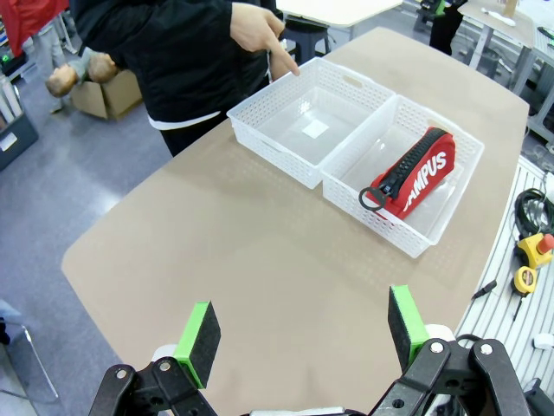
> Would you say the surface at (353, 312) sits under 1 m away from the camera?
Yes.
> Depth to the baskets at (381, 227), please. [m] Tell me briefly.
0.485 m.
> Which is nearer to the camera, would you say: the surface at (528, 185) or the surface at (326, 215)? Tell me briefly.
The surface at (326, 215).
